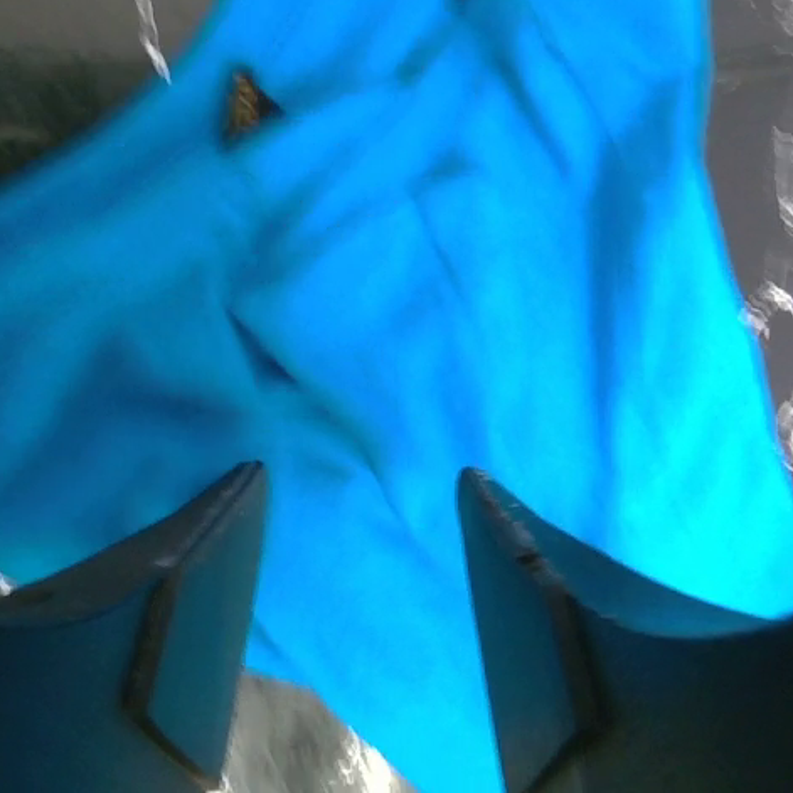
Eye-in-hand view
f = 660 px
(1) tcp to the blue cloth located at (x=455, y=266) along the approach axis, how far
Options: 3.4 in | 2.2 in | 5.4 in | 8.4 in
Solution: 2.2 in
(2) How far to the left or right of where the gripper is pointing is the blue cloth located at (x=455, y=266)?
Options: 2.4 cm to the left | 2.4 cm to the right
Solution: 2.4 cm to the right
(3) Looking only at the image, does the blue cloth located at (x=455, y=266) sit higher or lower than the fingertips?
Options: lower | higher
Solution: higher
